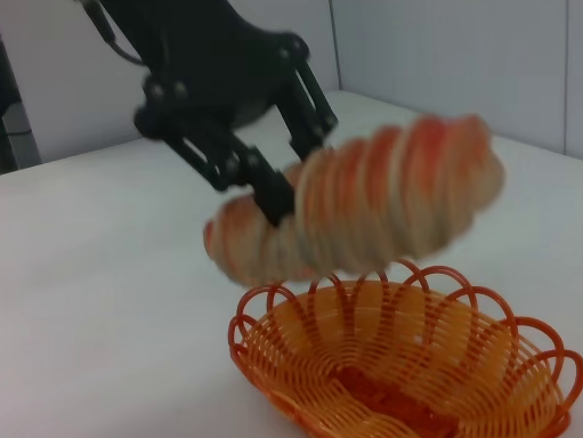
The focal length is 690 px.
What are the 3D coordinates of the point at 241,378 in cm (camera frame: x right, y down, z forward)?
(-2.8, 8.8, 38.8)

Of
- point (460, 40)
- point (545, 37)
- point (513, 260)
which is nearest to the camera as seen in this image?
point (513, 260)

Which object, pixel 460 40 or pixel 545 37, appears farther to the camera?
pixel 460 40

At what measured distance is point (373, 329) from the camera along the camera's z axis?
0.390 metres

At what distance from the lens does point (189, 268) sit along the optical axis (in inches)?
20.55

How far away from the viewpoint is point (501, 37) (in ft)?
2.142

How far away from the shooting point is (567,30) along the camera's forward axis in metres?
0.578

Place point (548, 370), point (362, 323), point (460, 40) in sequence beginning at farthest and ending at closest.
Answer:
point (460, 40)
point (362, 323)
point (548, 370)

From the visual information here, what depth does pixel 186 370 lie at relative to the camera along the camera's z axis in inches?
15.84

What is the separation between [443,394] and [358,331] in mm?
67

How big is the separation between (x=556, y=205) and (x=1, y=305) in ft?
1.369

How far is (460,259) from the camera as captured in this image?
1.543ft

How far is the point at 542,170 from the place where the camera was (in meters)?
0.596

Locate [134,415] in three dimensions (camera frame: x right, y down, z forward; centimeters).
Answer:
(-8.2, 10.3, 37.2)

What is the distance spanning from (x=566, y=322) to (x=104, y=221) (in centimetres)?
41.0

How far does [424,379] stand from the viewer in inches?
13.79

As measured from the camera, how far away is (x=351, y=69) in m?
0.927

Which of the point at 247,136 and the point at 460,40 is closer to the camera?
the point at 460,40

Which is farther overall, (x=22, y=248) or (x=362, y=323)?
(x=22, y=248)

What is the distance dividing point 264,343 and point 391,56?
21.58 inches

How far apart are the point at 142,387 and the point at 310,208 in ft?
0.583

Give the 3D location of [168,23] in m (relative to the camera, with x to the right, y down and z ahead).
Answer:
(-0.049, -0.079, 0.280)

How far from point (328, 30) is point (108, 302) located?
56.3 centimetres
